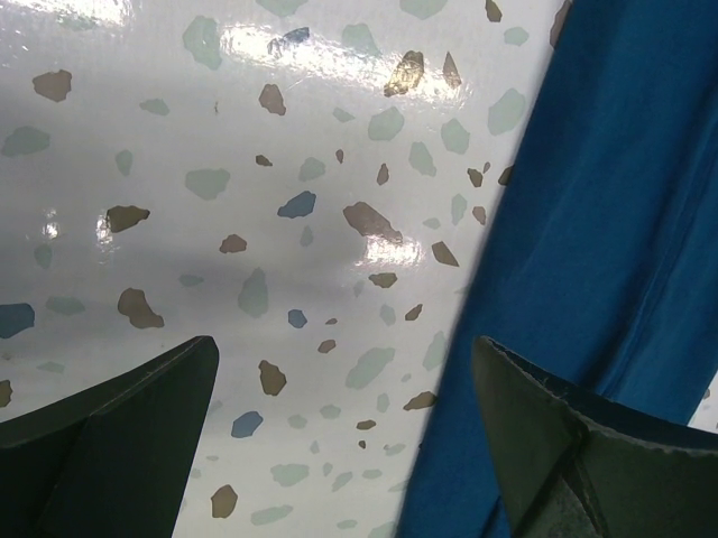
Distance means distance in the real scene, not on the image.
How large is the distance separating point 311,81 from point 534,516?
0.149 metres

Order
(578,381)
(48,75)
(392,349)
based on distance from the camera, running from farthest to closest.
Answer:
(578,381) → (392,349) → (48,75)

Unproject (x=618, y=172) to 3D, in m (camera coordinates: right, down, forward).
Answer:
(0.121, -0.048, 0.207)

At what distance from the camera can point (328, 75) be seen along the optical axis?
0.519ft

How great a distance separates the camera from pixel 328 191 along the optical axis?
0.174m

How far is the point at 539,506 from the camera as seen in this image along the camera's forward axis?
0.301ft

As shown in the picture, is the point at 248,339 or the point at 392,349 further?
the point at 392,349

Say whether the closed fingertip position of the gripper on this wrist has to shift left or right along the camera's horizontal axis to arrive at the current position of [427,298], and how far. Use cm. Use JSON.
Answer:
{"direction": "right", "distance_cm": 3.7}

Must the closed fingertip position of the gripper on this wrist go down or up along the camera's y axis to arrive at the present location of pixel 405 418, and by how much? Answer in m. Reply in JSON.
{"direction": "down", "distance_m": 0.053}

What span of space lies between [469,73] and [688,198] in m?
0.140

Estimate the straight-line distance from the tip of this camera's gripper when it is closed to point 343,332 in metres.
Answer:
0.051

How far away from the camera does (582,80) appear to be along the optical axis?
183 mm

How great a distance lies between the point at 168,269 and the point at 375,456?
0.145 metres

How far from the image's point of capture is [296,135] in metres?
0.162

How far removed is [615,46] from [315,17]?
12.7 centimetres

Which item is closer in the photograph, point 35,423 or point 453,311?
point 35,423

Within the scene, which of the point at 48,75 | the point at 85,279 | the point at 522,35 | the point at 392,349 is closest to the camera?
the point at 48,75

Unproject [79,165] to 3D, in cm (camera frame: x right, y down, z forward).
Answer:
(-9.4, -3.5, 14.2)

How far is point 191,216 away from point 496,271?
136 millimetres

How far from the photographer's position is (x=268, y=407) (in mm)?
200

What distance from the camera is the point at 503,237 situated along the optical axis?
203 millimetres

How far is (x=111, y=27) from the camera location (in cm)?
13.3

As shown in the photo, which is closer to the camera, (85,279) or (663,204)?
(85,279)

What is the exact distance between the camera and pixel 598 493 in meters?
0.069

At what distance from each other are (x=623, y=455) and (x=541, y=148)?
0.157m

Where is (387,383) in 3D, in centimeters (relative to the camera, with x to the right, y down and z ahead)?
(1.1, 5.6, 21.8)

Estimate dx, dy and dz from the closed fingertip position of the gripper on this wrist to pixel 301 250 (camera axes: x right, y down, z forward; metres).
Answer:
(-0.018, -0.033, 0.030)
